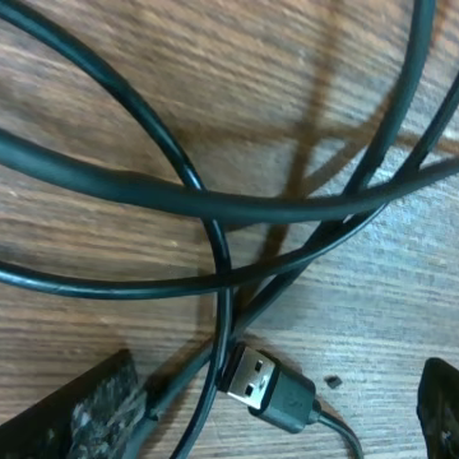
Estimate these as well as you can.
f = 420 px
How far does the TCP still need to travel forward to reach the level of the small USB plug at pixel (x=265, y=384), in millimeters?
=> Approximately 9 millimeters.
